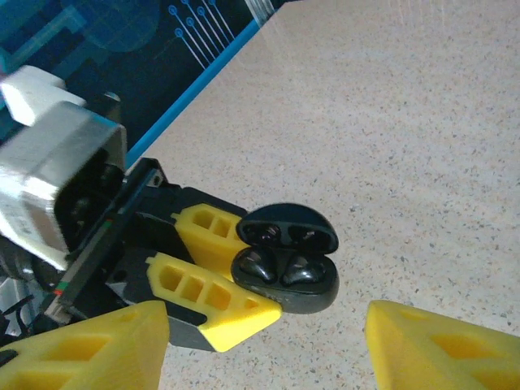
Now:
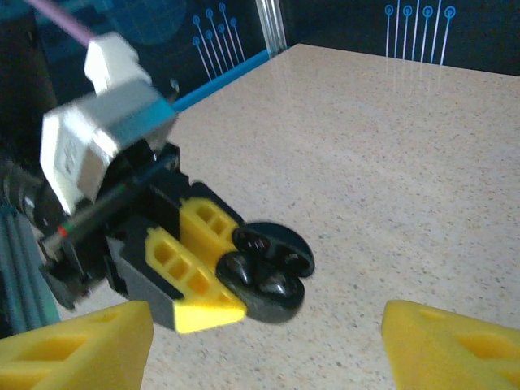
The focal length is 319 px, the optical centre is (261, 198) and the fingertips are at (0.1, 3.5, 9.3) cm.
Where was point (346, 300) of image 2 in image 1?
[395, 276]
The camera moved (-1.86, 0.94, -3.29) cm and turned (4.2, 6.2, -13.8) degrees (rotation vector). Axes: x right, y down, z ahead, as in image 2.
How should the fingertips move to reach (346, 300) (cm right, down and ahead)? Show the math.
Match in image 1: (395, 276)
Lens distortion: small
With the camera's turn undone = (395, 276) rotated by (-4.2, -6.2, 13.8) degrees = (334, 323)
Disparity in y = 323 - 300 = 23 px
Pixels from centre = 323 - 198 = 125 px
Depth = (focal length · move down - pixels from centre · move ahead) / disparity = (319 · 0.94 - 125 · (-3.29)) / 23 = (299.86 - (-411.25)) / 23 = 711.11 / 23 = 30.9 cm
Right of the camera = (x - centre x) · depth / focal length = (346 - 261) · 30.9 / 319 = 8.2 cm
Down from the camera = (y - centre y) · depth / focal length = (300 - 198) · 30.9 / 319 = 9.9 cm
Offset = (right, down, depth) - fingertips = (8.2, 9.9, 30.9) - (0.1, 3.5, 9.3) = (8.1, 6.4, 21.6) cm
Is that point where the fingertips would close? no
